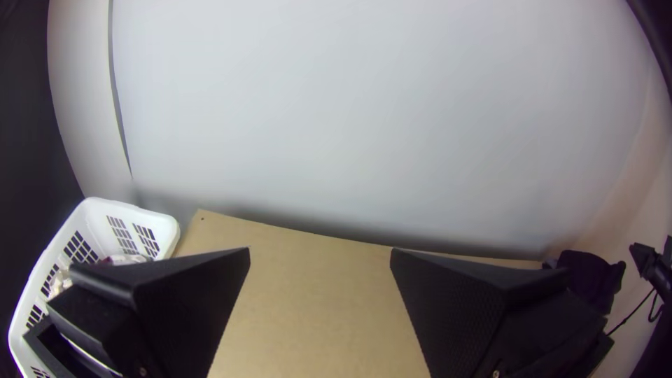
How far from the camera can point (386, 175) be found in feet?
1.796

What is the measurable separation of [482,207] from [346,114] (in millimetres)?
458

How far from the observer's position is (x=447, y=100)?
1.388 ft

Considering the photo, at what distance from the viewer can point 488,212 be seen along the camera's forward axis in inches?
22.49

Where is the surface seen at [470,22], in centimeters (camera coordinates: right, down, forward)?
(29.8, -33.7, 31.2)

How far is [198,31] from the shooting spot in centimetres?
38.8

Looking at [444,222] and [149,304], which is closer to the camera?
[149,304]

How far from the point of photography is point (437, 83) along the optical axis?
16.04 inches

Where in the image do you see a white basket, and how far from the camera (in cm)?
[134,210], 44.4 cm

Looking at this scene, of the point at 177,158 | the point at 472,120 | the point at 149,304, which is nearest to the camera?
the point at 149,304

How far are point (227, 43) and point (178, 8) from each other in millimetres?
174

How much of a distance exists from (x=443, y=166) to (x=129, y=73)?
858 millimetres

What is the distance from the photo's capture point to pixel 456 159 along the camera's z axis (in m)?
0.498

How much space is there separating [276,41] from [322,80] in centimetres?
12.4

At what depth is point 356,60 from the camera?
1.339 ft

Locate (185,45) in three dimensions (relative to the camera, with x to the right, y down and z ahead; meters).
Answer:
(-0.302, -0.335, 0.407)

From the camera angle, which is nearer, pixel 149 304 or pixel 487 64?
pixel 149 304

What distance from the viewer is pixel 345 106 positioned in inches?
18.36
